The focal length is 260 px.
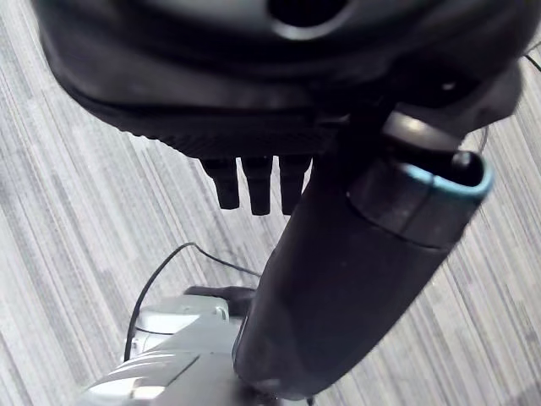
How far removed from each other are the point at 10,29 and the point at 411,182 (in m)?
0.998

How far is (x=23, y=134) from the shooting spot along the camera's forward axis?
2.012 feet

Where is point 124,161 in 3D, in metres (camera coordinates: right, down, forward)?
(-0.387, -0.133, 0.634)

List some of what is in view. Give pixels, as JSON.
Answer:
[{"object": "striped floor", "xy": [76, 221]}]

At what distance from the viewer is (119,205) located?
0.631 m

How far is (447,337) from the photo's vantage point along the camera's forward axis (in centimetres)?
73.9

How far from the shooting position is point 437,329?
2.403ft

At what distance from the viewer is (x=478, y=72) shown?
8.2 centimetres

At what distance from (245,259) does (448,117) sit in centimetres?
60.6

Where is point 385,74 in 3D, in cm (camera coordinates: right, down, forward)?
(3.1, -4.2, 7.8)

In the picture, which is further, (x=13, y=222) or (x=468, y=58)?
(x=13, y=222)

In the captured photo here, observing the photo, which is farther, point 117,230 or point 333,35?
point 117,230

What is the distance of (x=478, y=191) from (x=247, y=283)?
1.997 feet

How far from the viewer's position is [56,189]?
0.619m

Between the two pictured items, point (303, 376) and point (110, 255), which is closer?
point (303, 376)

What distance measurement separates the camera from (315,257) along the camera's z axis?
0.129 metres

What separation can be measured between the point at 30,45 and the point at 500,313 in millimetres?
1457

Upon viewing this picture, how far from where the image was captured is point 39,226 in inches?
24.15
